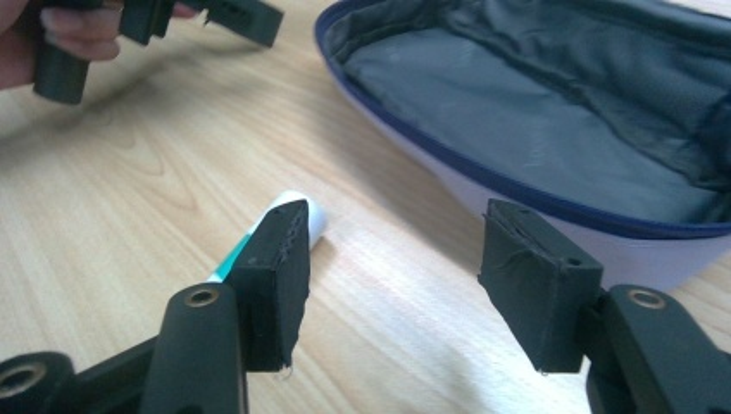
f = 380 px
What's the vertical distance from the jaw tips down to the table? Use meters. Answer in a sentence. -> To bring its tips level with the table, the hand must descend 0.050 meters.
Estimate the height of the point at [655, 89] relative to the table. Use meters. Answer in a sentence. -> The point at [655, 89] is 0.023 meters above the table.
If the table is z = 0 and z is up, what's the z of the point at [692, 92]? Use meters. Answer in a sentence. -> The point at [692, 92] is 0.029 meters above the table.
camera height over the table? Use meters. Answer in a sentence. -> The lens's height over the table is 0.143 meters.
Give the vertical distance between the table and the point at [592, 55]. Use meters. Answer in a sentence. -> The point at [592, 55] is 0.023 meters above the table.
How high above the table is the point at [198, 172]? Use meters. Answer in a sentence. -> Relative to the table, the height of the point at [198, 172] is 0.000 meters.
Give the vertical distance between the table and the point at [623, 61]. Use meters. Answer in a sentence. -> Measured up from the table, the point at [623, 61] is at 0.027 meters.
